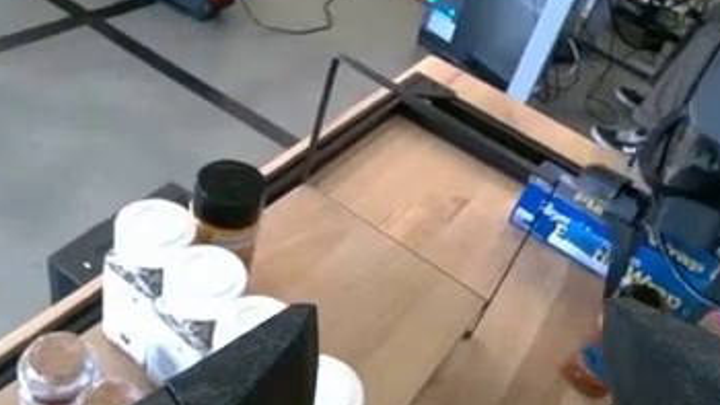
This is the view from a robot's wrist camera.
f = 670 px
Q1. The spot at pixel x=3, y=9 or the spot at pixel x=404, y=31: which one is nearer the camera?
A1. The spot at pixel x=3, y=9

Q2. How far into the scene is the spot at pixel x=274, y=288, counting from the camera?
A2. Roughly 51 cm

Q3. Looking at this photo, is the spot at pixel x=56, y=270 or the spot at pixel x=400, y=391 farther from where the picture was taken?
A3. The spot at pixel x=56, y=270

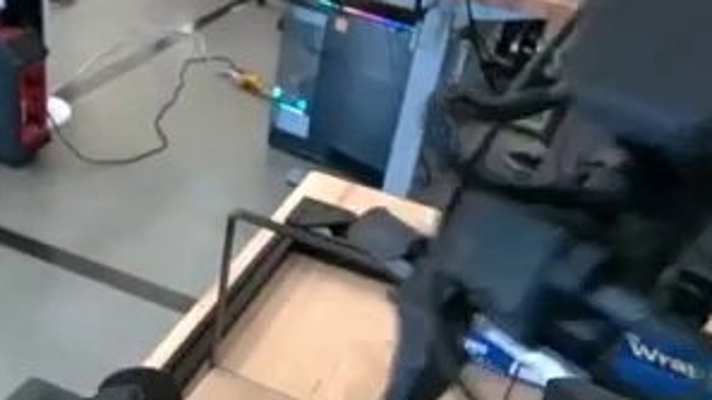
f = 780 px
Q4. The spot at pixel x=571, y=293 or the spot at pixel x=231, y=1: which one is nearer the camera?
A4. The spot at pixel x=571, y=293

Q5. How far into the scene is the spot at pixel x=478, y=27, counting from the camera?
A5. Roughly 234 cm

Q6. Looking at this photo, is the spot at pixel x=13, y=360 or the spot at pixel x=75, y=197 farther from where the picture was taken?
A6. The spot at pixel x=75, y=197

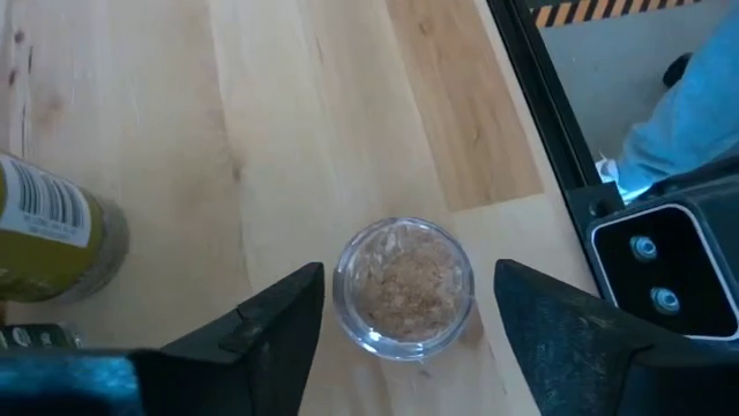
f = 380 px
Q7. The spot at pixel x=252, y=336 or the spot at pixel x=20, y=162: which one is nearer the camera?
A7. The spot at pixel x=252, y=336

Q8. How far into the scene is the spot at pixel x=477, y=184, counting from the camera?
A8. Roughly 17 cm

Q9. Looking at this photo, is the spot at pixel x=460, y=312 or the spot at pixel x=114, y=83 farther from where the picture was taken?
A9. The spot at pixel x=114, y=83

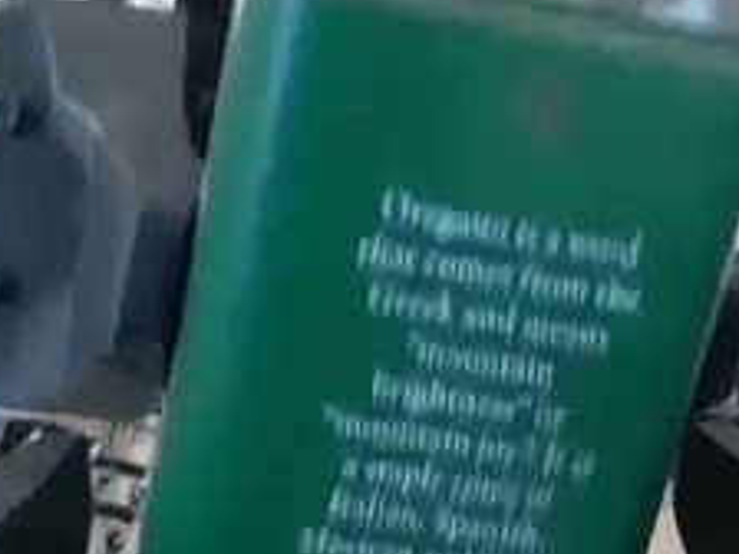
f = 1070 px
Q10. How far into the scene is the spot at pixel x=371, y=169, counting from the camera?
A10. Roughly 9 cm

